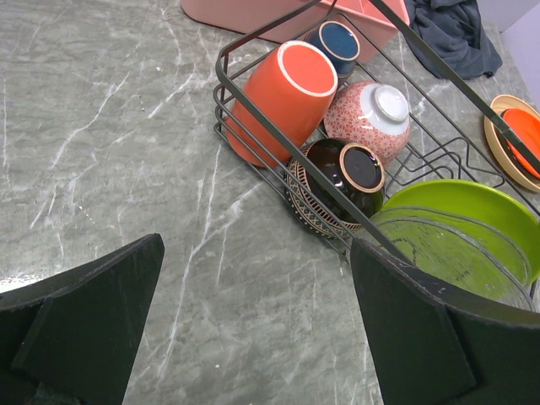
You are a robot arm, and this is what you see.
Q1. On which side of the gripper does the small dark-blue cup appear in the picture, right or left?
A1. Right.

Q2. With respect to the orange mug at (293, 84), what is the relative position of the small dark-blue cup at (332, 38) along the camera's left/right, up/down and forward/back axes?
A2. Right: 1.9 inches, up: 3.1 inches, forward: 3.1 inches.

